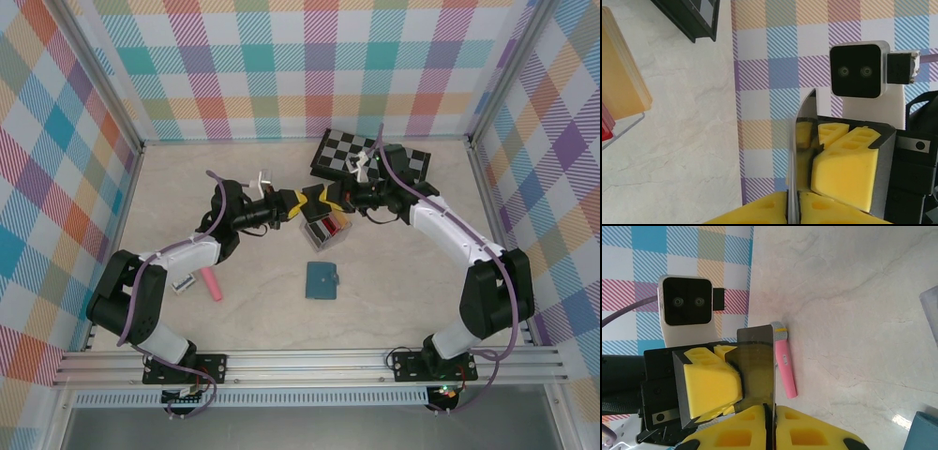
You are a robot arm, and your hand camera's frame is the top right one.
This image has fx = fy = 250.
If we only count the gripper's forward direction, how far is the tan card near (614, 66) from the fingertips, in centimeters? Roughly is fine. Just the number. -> 12
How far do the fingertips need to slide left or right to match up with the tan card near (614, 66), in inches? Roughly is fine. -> left: 5
